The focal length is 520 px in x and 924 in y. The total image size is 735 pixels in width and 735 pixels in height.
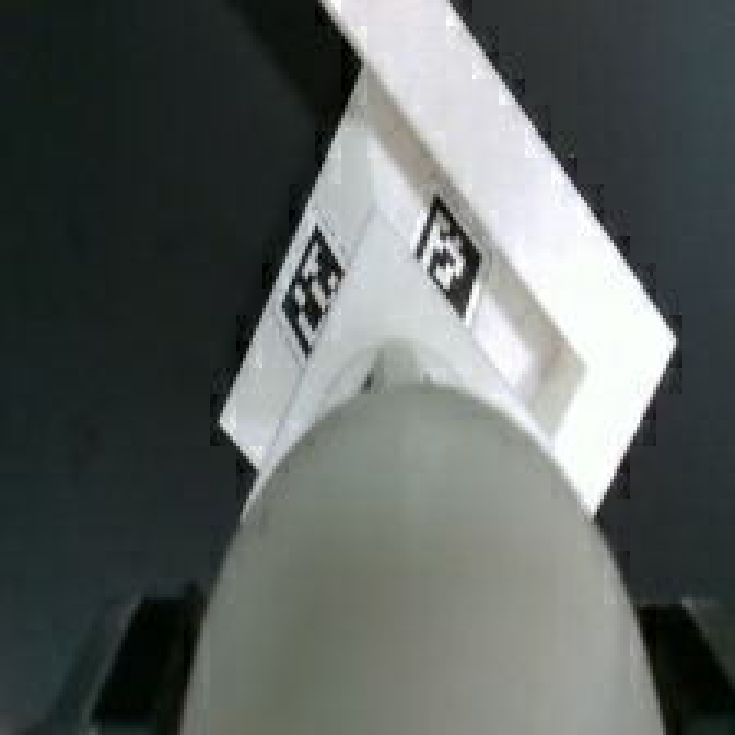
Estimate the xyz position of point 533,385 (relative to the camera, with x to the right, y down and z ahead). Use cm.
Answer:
(5.6, 0.5, 18.2)

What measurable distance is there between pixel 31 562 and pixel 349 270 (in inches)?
6.28

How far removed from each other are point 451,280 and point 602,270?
46 millimetres

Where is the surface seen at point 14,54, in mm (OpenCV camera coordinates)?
(-122, -59, 177)

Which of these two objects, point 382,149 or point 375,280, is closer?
point 375,280

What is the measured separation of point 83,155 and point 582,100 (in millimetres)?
174

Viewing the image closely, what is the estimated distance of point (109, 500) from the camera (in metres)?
0.20

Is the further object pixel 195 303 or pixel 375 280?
pixel 195 303

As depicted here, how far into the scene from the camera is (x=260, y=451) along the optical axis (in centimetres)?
18.3

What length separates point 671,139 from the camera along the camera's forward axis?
182 millimetres

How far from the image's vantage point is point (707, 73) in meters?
0.18

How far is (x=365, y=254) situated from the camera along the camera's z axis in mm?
124

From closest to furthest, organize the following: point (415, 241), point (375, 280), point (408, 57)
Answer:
point (375, 280) → point (408, 57) → point (415, 241)

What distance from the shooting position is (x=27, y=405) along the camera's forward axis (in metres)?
0.19

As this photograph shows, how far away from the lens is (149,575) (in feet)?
0.67

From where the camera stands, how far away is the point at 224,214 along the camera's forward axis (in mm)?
185

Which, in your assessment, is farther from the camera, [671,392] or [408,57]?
[671,392]

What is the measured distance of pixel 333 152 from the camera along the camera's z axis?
17.2 cm

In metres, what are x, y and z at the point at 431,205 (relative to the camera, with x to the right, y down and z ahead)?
(0.019, -0.029, 0.172)

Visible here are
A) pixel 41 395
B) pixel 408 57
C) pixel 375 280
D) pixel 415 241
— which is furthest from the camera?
pixel 41 395

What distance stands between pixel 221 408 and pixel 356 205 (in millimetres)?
70

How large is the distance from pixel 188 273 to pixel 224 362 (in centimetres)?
2.2

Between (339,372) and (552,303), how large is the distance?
0.07 metres
